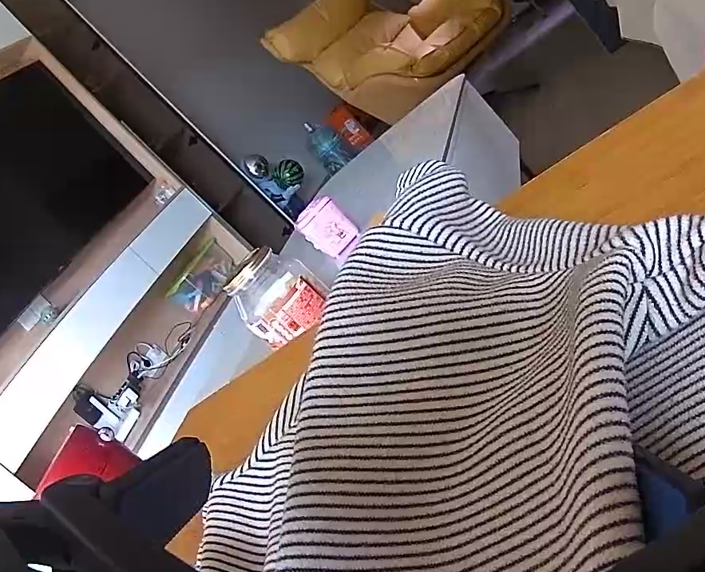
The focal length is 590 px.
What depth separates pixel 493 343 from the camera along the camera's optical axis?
18.5 cm

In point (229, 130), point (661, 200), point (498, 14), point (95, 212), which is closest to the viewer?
point (661, 200)

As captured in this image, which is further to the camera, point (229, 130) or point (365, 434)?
point (229, 130)

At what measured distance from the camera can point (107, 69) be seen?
298.6 cm

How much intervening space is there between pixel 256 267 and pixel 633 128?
0.594 metres

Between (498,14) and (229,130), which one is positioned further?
(229,130)

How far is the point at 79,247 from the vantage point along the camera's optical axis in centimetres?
246.2

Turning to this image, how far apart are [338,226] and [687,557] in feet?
3.303

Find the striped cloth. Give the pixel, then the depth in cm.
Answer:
(476, 384), 17.7 cm

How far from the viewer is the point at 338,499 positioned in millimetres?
164

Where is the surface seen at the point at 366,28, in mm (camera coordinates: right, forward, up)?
(48, 2665, 1230)

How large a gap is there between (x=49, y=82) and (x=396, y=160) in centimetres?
230.1

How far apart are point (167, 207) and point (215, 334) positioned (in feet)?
2.312

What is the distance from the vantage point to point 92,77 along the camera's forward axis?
287.9cm

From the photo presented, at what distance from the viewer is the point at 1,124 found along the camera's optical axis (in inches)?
93.47

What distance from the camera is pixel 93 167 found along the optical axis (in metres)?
2.675

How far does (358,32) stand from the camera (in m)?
2.654

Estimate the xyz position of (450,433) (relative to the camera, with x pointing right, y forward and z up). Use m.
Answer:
(0.028, 0.167, -0.043)
